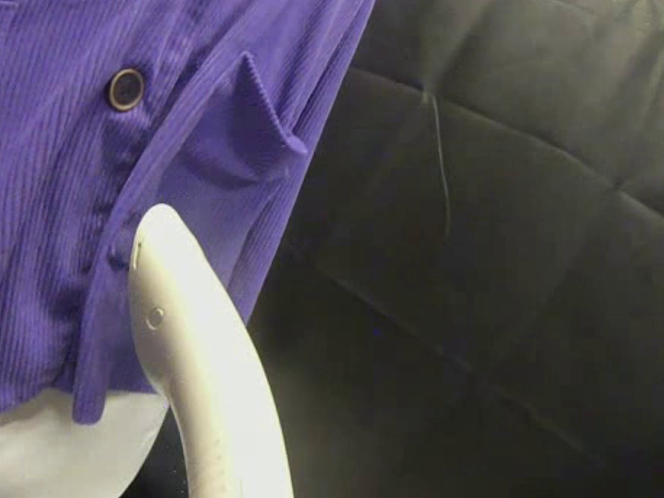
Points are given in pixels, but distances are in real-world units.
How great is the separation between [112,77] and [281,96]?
110 millimetres

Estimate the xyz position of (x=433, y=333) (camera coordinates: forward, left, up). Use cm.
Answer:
(65.2, -14.5, -13.0)

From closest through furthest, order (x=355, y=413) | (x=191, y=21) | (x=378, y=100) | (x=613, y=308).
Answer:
(x=191, y=21) → (x=613, y=308) → (x=355, y=413) → (x=378, y=100)

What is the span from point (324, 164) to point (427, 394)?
429 mm

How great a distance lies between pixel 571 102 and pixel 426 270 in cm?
39.1

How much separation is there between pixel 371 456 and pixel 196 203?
1.859 ft

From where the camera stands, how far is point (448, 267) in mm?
662

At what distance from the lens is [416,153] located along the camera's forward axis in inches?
27.93

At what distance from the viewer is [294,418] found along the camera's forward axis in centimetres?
69.2

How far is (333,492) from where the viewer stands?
0.648 m

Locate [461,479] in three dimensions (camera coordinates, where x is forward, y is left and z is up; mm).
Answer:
(593, -202, -364)

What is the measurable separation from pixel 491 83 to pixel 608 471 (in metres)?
0.675

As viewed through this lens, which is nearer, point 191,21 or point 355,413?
point 191,21

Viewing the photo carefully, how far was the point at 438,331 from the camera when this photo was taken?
2.131ft

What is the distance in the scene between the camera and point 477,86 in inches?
27.34

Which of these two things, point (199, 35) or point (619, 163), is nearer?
point (199, 35)

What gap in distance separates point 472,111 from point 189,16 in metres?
0.590

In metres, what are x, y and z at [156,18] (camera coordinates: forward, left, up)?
(0.171, 0.066, 0.117)

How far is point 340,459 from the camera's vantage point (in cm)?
65.6

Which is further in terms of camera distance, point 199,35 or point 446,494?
point 446,494

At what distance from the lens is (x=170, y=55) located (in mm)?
183

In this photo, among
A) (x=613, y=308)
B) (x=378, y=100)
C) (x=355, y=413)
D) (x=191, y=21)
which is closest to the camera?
(x=191, y=21)

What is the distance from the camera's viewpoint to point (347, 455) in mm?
654
